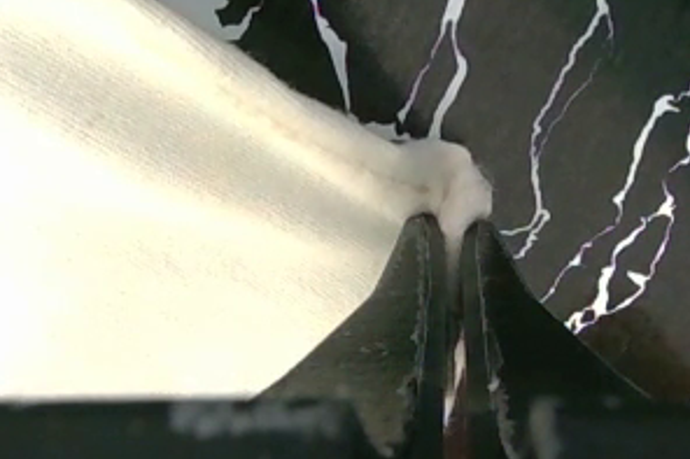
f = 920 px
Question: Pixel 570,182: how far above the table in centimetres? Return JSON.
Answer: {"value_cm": 0.0}

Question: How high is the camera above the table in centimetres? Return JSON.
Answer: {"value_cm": 12.1}

